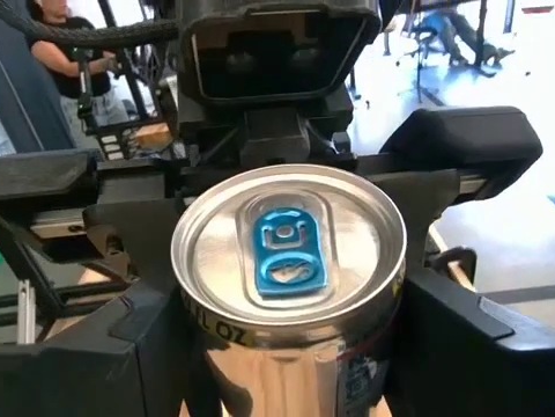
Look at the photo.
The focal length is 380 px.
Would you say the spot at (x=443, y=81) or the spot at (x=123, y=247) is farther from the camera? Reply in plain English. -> Of the spot at (x=443, y=81) and the spot at (x=123, y=247), the more remote from the camera is the spot at (x=443, y=81).
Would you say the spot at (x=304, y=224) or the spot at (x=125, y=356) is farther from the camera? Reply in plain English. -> Of the spot at (x=304, y=224) and the spot at (x=125, y=356), the more remote from the camera is the spot at (x=304, y=224).
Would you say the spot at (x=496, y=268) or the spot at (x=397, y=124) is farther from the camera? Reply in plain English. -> Of the spot at (x=496, y=268) and the spot at (x=397, y=124), the more remote from the camera is the spot at (x=397, y=124).
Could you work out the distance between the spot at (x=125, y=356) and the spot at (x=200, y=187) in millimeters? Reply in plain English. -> The straight-line distance between the spot at (x=125, y=356) and the spot at (x=200, y=187) is 83 mm.
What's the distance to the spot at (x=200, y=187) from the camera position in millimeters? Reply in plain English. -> The spot at (x=200, y=187) has a depth from the camera of 131 mm.
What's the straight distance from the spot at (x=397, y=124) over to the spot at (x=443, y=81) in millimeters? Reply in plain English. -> The spot at (x=443, y=81) lies at a distance from the spot at (x=397, y=124) of about 1245 mm.
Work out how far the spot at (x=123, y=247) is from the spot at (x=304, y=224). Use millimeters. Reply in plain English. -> The real-world distance between the spot at (x=123, y=247) and the spot at (x=304, y=224) is approximately 62 mm.
